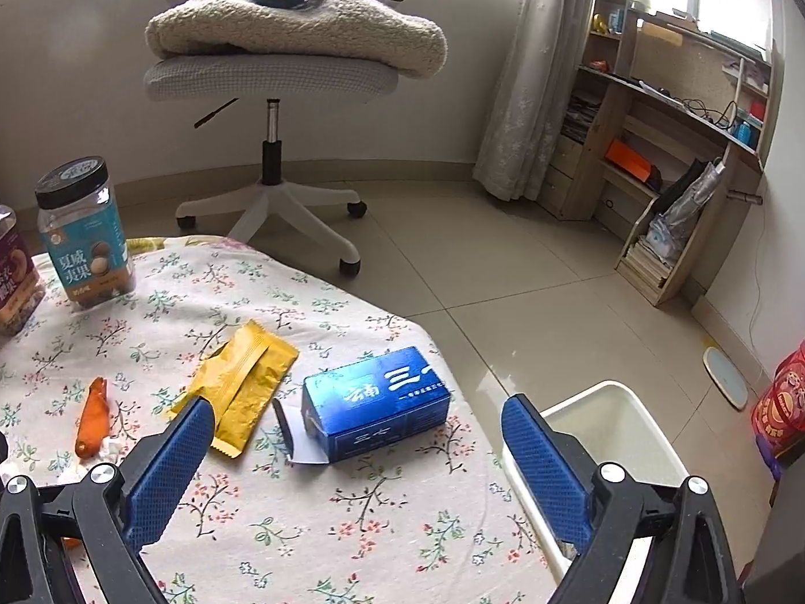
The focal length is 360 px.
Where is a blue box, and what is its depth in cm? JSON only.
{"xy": [378, 403], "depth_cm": 26.0}
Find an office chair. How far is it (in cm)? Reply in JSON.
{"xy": [274, 70], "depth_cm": 48.2}
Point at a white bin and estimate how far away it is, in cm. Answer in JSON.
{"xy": [607, 432], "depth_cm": 35.1}
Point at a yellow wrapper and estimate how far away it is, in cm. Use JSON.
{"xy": [243, 386], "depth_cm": 28.2}
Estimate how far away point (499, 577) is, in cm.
18.8
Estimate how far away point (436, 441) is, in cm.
28.1
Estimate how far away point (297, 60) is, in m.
0.486
